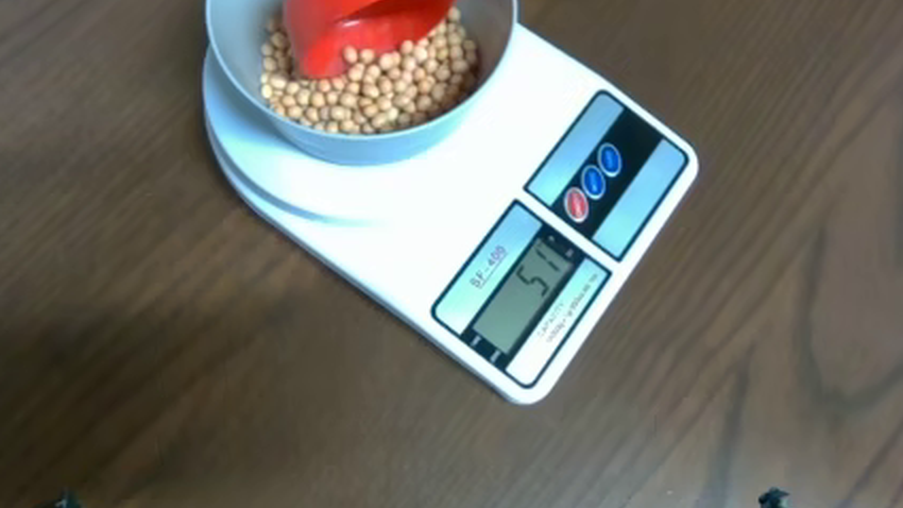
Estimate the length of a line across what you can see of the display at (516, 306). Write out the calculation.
Physical size ≈ 5.1 cm
Edges: (491, 341), (556, 252)
Apparent size = sqrt((556 - 491)^2 + (341 - 252)^2) = 110 px
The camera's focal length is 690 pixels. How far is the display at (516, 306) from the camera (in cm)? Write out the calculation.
Depth = focal length * physical size / apparent size = 690 * 5.1 / 110 = 32.0 cm
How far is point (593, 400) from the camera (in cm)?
31.1
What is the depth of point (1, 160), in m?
0.33
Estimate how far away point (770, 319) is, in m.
0.33
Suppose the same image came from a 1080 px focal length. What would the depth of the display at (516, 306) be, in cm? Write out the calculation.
Depth = focal length * physical size / apparent size = 1080 * 5.1 / 110 = 50.1 cm
